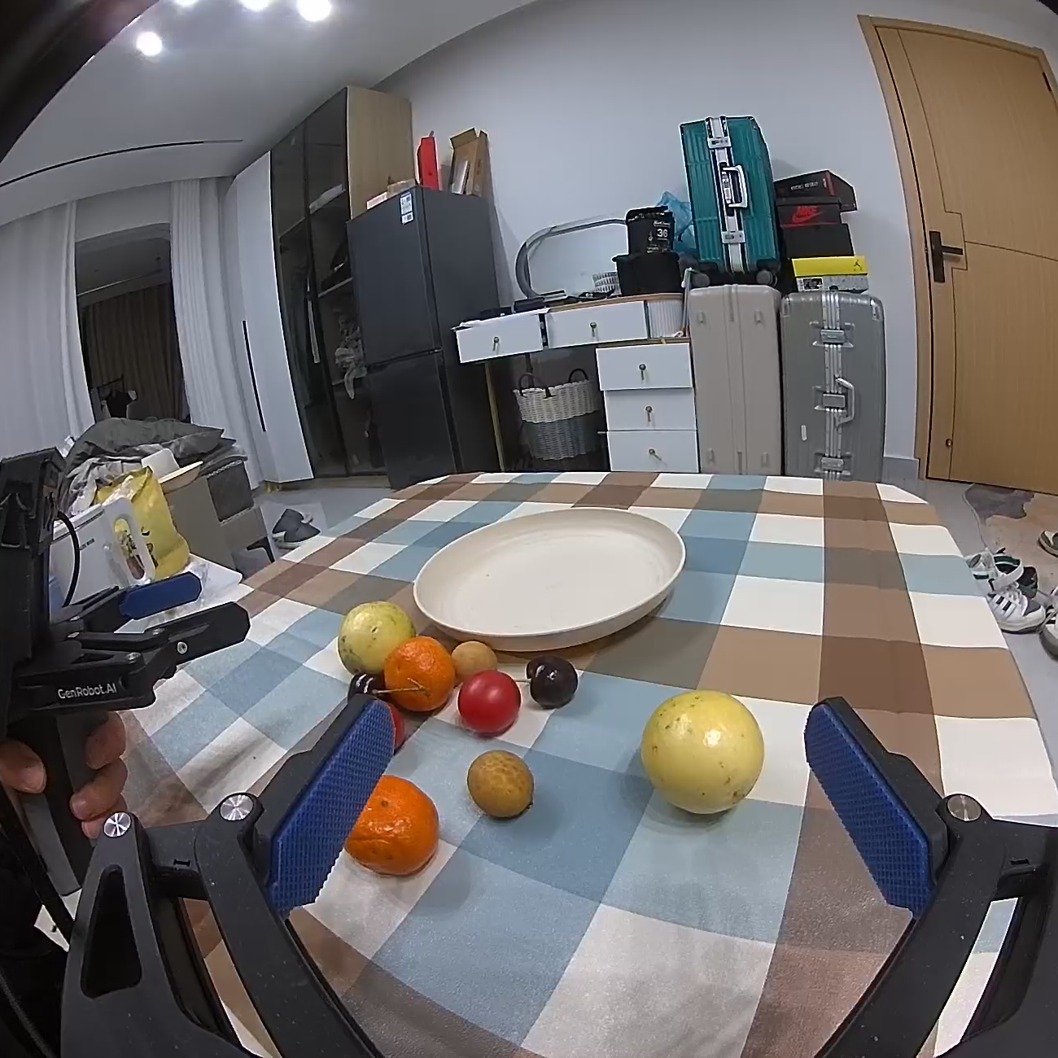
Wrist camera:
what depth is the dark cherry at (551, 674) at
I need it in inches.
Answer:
From the lens, the dark cherry at (551, 674) is about 10.6 in away.
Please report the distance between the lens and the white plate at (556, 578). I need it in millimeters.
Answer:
The range from the camera to the white plate at (556, 578) is 410 mm.
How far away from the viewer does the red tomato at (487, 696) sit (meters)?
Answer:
Looking through the camera, the red tomato at (487, 696) is about 0.251 m away.
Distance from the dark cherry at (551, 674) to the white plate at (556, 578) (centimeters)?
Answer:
Taking depth into account, the white plate at (556, 578) and the dark cherry at (551, 674) are 15.0 cm apart.
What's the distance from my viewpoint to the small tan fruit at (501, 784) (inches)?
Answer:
The range from the camera to the small tan fruit at (501, 784) is 7.7 in.
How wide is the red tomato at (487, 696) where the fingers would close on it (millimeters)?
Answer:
For the red tomato at (487, 696), the width is 33 mm.
